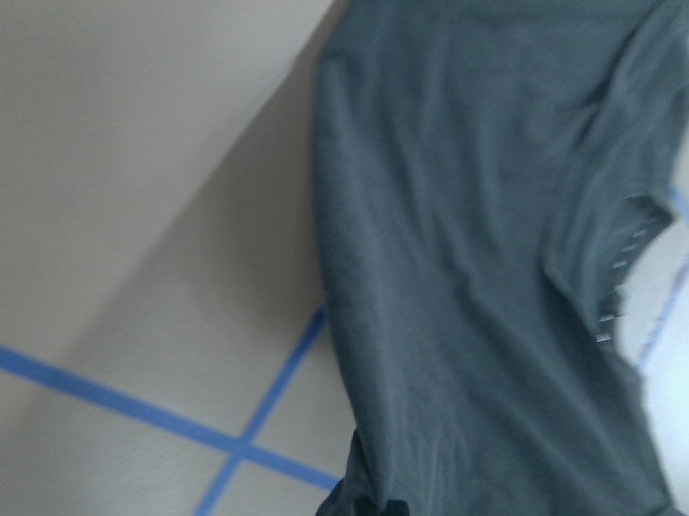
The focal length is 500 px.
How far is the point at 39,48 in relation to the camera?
196 millimetres

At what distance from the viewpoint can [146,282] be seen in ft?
0.750

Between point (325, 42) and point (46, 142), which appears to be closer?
point (46, 142)

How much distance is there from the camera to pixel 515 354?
338 mm

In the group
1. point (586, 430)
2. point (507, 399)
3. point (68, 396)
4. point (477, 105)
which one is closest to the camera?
point (68, 396)

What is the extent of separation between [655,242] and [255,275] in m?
0.351

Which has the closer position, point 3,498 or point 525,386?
point 3,498

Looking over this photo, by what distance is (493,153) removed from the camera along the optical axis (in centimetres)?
31.6

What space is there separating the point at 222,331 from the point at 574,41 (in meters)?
0.298

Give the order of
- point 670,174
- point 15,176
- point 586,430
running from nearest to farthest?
point 15,176 → point 586,430 → point 670,174

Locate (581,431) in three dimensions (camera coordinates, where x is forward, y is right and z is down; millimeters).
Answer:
(367, 174, 126)

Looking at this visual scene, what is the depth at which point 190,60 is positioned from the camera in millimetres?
224

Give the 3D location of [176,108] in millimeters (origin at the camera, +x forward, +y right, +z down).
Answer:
(224, -76, -69)

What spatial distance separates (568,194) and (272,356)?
23.8 cm

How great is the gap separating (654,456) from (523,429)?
17.3 centimetres

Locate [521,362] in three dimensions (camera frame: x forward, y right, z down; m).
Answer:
(0.341, 0.120, 0.069)

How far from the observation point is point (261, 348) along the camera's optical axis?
26.1 cm

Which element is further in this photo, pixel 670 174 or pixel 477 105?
pixel 670 174

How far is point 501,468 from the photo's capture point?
1.145 feet

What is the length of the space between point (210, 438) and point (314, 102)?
17.9 cm

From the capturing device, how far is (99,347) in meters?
0.223

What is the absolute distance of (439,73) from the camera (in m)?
0.284

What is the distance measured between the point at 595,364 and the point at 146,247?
0.341 meters
